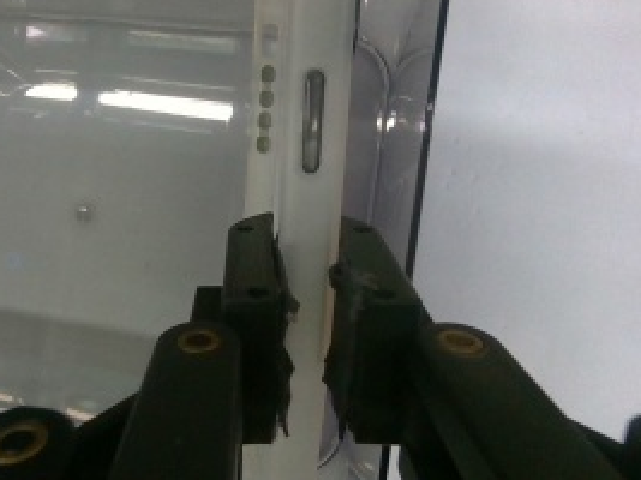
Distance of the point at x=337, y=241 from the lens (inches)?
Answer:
Approximately 3.6 inches.
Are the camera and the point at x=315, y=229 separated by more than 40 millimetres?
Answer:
Yes.
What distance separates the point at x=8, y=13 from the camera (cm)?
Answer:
Approximately 20.7 centimetres.
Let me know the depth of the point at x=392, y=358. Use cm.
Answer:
Approximately 7.9 centimetres.
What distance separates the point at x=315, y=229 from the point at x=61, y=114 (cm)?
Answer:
Approximately 16.4 centimetres.
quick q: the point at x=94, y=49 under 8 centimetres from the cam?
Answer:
No.
